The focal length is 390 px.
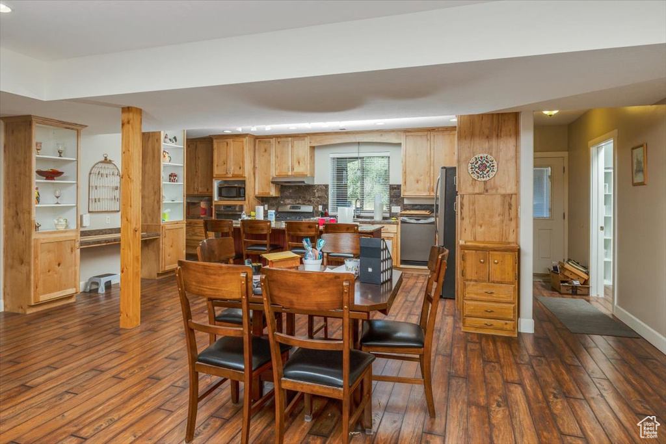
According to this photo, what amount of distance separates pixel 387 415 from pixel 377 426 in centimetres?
14

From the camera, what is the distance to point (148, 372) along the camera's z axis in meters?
2.89

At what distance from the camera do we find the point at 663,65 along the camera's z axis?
258 cm

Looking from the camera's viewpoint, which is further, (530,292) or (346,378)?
(530,292)

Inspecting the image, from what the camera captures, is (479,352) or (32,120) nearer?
(479,352)

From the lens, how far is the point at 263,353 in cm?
206

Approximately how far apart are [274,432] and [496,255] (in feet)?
8.45

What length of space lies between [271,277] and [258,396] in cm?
105

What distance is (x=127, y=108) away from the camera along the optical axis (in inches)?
153

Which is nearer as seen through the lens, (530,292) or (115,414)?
(115,414)

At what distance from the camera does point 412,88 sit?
3154 mm

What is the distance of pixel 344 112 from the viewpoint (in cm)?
405

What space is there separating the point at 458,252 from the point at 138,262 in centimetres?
354

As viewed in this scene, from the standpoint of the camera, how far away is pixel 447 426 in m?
2.21

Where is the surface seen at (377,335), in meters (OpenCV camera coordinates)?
(0.26, 0.67, 2.30)

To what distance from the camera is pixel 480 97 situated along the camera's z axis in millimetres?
3359

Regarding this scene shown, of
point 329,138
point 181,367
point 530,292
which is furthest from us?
point 329,138

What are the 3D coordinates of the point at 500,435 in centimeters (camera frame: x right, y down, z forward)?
(91, 116, 211)

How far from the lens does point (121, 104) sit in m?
3.84

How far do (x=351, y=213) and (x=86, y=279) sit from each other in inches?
153

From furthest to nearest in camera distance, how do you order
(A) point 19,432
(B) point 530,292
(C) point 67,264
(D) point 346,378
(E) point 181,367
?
(C) point 67,264, (B) point 530,292, (E) point 181,367, (A) point 19,432, (D) point 346,378

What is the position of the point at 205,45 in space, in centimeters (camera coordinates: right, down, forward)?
(-104, -144, 317)

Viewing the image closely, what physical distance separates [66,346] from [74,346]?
7cm
